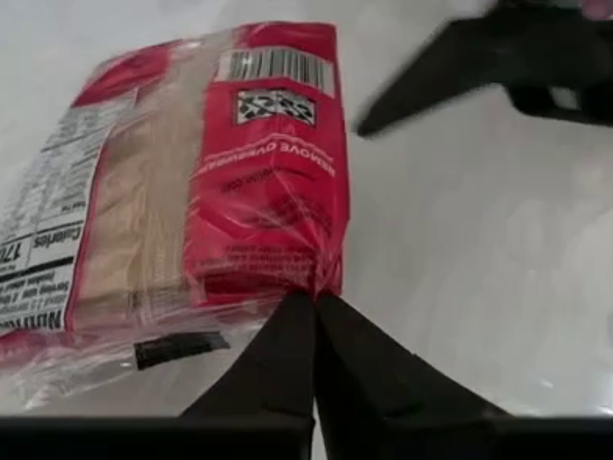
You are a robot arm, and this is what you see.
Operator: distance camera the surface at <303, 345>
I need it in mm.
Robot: about 78 mm
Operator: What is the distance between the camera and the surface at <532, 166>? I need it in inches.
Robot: about 12.3 in
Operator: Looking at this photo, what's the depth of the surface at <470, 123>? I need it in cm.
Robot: about 31.3 cm
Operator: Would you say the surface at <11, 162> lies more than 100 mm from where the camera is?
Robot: yes
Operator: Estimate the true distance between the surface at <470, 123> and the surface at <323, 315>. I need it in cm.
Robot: about 25.5 cm
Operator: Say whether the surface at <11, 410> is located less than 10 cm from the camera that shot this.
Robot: no
